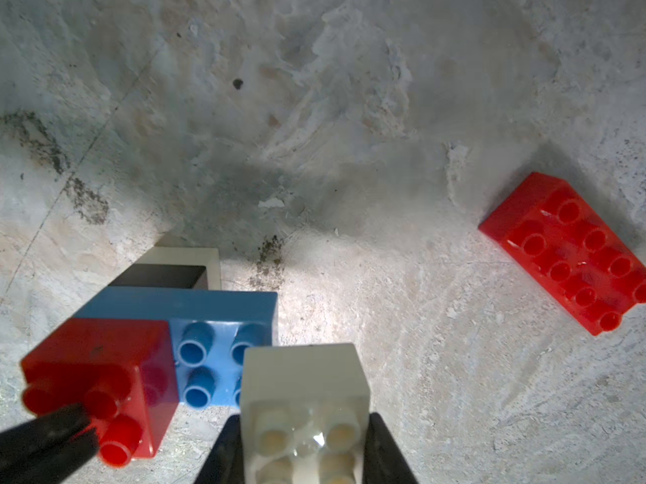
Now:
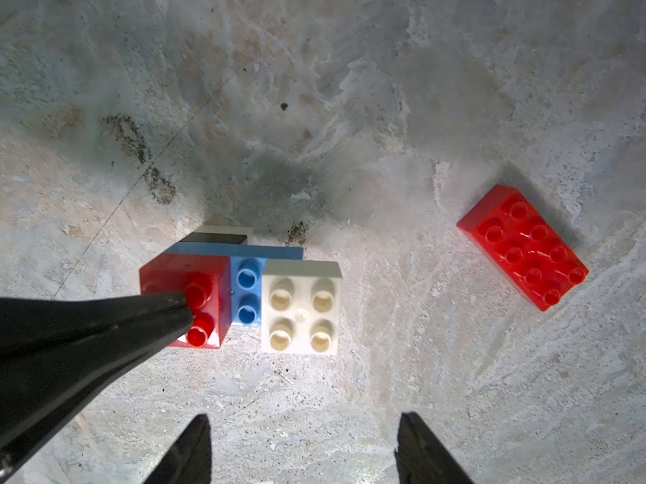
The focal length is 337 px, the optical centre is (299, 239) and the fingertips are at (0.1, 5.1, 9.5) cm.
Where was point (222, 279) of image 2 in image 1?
[156, 356]
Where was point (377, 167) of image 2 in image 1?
[369, 158]
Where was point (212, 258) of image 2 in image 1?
[141, 326]
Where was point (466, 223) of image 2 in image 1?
[492, 225]
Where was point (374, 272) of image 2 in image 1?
[373, 292]
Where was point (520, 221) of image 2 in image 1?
[568, 225]
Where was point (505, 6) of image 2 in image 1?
out of view
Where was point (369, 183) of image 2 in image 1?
[361, 181]
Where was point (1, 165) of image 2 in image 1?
out of view
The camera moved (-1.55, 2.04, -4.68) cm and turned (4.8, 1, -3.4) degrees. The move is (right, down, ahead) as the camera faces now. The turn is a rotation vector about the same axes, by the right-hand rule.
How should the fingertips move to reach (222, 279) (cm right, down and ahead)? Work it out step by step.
Match in image 1: (156, 356)
Lens distortion: small
With the camera's turn undone = (156, 356) rotated by (-4.8, -1, 3.4) degrees = (136, 380)
Shift in y = 380 - 279 = 101 px
Pixels from centre = 380 - 239 = 141 px
Depth = (focal length * move down - pixels from centre * move ahead) / shift = (337 * 2.04 - 141 * (-4.68)) / 101 = (687.48 - (-659.88)) / 101 = 1347.36 / 101 = 13.3 cm
Right of the camera = (x - centre x) * depth / focal length = (222 - 299) * 13.3 / 337 = -3.0 cm
Down from the camera = (y - centre y) * depth / focal length = (279 - 239) * 13.3 / 337 = 1.6 cm
Offset = (right, down, depth) - fingertips = (-3.0, 1.6, 13.3) - (0.1, 5.1, 9.5) = (-3.1, -3.5, 3.8) cm
Between the fingers? no
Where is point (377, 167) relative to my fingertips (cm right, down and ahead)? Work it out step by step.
Match in image 1: (369, 158)
Lens distortion: small
With the camera's turn undone = (369, 158) rotated by (-4.8, -1, 3.4) degrees = (366, 192)
Shift in y = 192 - 167 = 25 px
Pixels from centre = 192 - 239 = -47 px
Depth = (focal length * move down - pixels from centre * move ahead) / shift = (337 * 2.04 - (-47) * (-4.68)) / 25 = (687.48 - 219.96) / 25 = 467.52 / 25 = 18.7 cm
Right of the camera: about 4.3 cm
Down from the camera: about -3.7 cm
Offset = (right, down, depth) - fingertips = (4.3, -3.7, 18.7) - (0.1, 5.1, 9.5) = (4.2, -8.8, 9.2) cm
Between the fingers? no
